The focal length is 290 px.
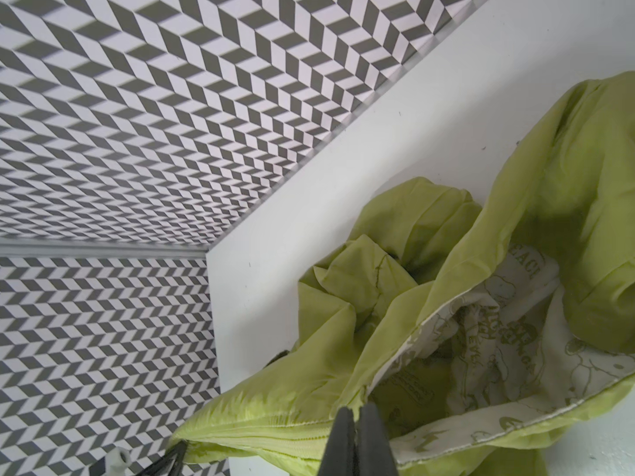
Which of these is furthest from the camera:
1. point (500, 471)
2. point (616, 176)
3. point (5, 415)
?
point (5, 415)

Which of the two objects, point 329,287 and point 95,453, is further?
point 95,453

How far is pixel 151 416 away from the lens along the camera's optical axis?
0.76 meters

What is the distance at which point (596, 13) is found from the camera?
24.7 cm

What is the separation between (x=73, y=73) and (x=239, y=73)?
0.17 m

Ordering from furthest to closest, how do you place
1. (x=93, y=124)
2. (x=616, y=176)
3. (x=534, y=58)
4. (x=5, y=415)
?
1. (x=5, y=415)
2. (x=93, y=124)
3. (x=534, y=58)
4. (x=616, y=176)

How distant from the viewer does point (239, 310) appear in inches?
26.65

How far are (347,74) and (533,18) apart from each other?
0.20 meters

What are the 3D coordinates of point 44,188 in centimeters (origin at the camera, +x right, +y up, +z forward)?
(-44.1, 7.2, 51.4)

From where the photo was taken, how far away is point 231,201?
2.065ft

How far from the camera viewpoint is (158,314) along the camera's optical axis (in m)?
0.82

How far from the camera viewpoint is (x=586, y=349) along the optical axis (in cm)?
18.2

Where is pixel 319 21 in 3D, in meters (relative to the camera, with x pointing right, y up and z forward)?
(0.005, 0.209, 0.317)

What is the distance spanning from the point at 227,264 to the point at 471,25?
25.61 inches

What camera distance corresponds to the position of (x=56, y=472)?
62.4 centimetres

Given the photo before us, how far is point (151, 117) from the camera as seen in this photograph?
1.329 feet

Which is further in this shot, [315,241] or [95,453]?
[95,453]

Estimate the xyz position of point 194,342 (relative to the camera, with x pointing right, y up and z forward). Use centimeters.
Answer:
(-35.2, -28.8, 85.8)

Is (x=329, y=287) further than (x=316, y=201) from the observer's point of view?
No

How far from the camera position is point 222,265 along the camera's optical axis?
2.556 ft

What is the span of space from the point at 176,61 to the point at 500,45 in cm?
34.3

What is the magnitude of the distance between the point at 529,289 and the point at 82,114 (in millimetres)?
515

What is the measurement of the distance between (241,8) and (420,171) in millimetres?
243
